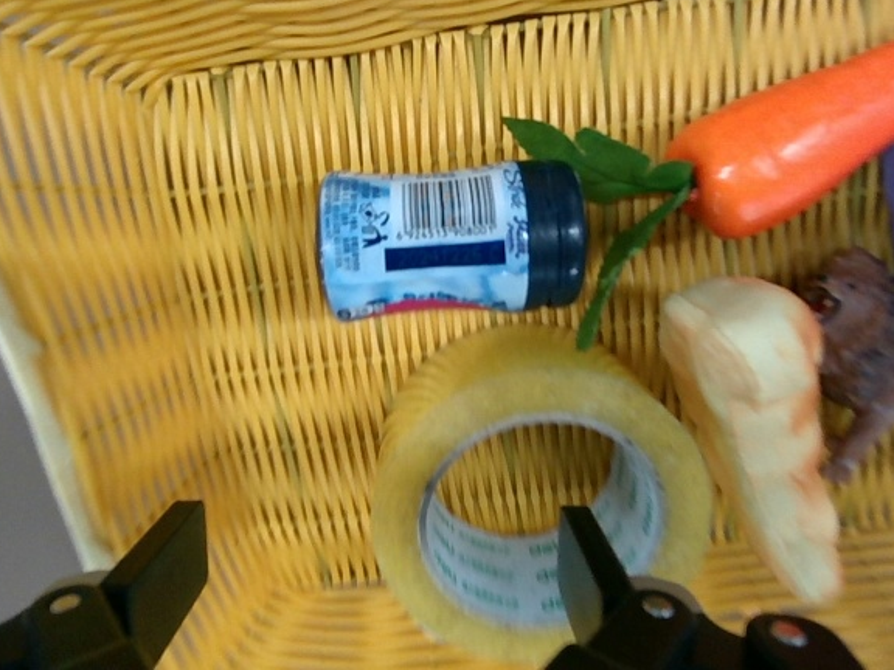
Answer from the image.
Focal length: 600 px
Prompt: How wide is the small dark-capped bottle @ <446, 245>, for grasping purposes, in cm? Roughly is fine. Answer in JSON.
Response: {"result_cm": 4}

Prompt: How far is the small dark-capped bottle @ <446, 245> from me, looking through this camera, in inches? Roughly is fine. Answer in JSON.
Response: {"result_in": 7}

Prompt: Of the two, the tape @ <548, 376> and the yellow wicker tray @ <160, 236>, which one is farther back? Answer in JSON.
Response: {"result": "yellow wicker tray"}

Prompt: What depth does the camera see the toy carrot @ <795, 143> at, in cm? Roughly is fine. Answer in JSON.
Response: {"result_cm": 18}

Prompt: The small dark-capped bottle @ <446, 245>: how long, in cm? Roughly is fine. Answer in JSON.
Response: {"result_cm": 8}

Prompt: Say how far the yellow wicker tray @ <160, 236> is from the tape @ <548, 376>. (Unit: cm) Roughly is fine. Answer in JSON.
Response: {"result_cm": 14}

